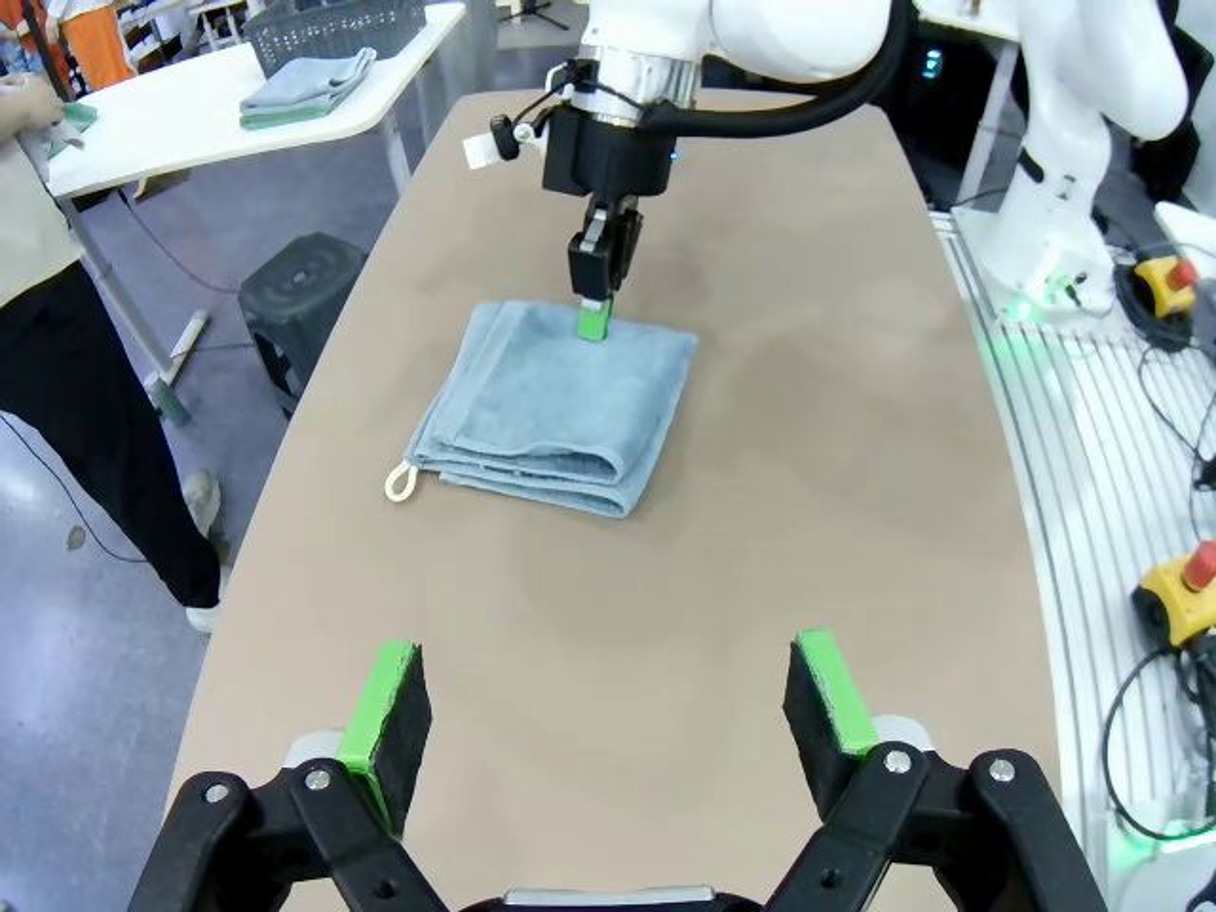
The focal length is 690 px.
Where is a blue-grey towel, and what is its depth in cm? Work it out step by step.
Position in the image: (551, 417)
Endpoints: (448, 380), (668, 430)
Apparent size = √((668 − 448)² + (430 − 380)²) = 226 px
Physical size ≈ 18.2 cm
Distance = focal length × physical size ÷ apparent size = 690 × 18.2 ÷ 226 = 55.6 cm
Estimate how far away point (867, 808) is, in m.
0.086
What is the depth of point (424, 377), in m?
0.568
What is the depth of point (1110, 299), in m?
0.742
